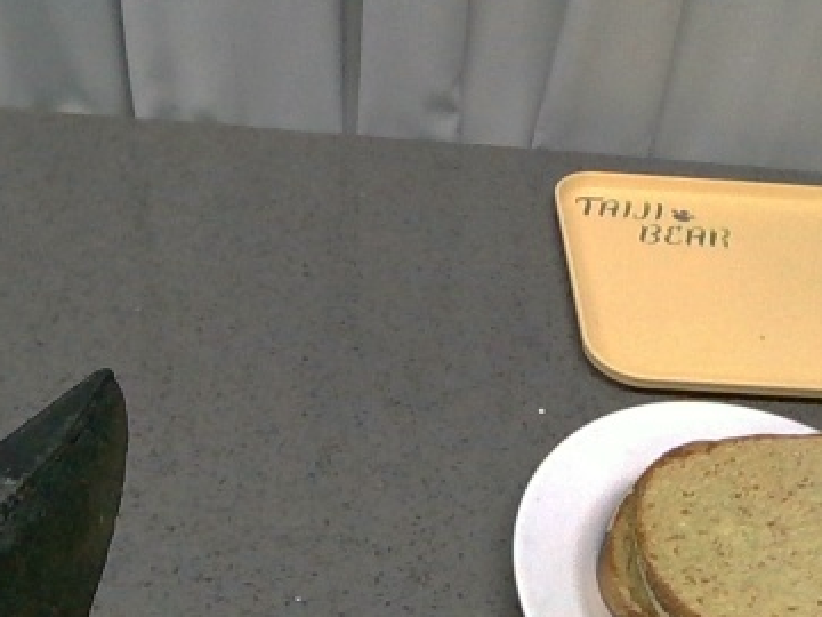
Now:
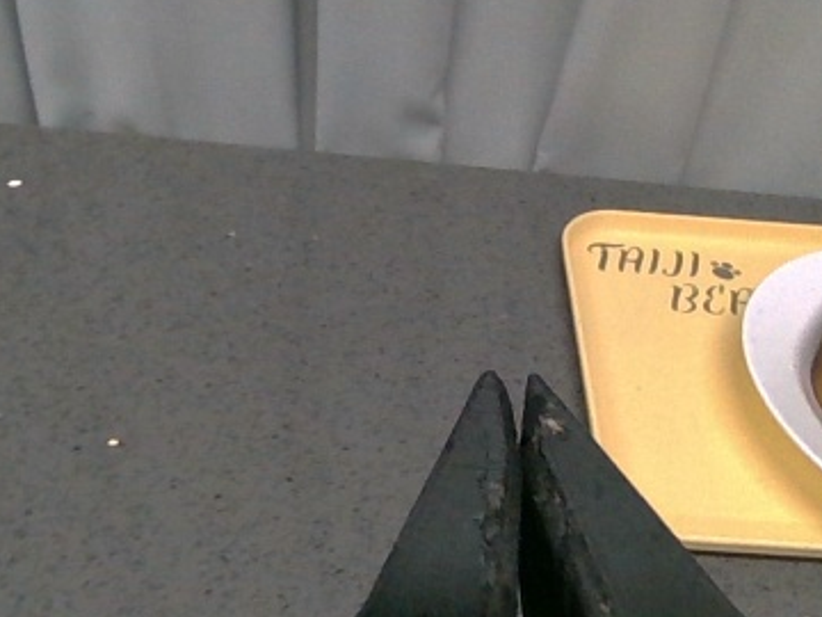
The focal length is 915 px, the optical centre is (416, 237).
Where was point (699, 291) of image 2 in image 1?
[662, 229]
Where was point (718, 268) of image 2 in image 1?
[677, 214]
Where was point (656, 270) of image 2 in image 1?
[629, 215]
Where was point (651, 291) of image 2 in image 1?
[625, 229]
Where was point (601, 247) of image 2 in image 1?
[586, 200]
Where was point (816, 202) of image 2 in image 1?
[759, 168]
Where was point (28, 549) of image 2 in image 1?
[175, 391]
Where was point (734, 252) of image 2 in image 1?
[690, 202]
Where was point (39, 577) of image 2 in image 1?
[186, 407]
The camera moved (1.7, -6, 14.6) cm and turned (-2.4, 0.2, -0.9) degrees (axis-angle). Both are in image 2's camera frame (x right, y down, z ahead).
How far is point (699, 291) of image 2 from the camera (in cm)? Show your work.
Match in image 1: (662, 229)
Lens distortion: small
Corrected for the turn = (662, 229) rotated by (2.4, -0.2, 0.9) degrees = (659, 195)
Disparity in y = 195 - 291 = -96 px
Pixels from centre = 195 - 237 = -42 px
Depth = (focal length · move down - pixels from centre · move ahead) / disparity = (915 · (-6) - (-42) · 14.6) / (-96) = (-5490 - (-613.2)) / (-96) = -4876.8 / (-96) = 50.8 cm
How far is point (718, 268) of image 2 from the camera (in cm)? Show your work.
Match in image 1: (677, 214)
Lens distortion: small
Corrected for the turn = (677, 214) rotated by (2.4, -0.2, 0.9) degrees = (675, 180)
Disparity in y = 180 - 268 = -88 px
Pixels from centre = 180 - 237 = -57 px
Depth = (focal length · move down - pixels from centre · move ahead) / disparity = (915 · (-6) - (-57) · 14.6) / (-88) = (-5490 - (-832.2)) / (-88) = -4657.8 / (-88) = 52.9 cm
